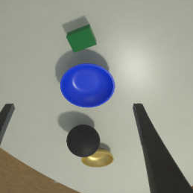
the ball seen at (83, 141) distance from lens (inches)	12.6
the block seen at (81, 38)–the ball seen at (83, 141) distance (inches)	7.2
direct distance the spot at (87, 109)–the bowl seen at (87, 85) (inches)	2.3
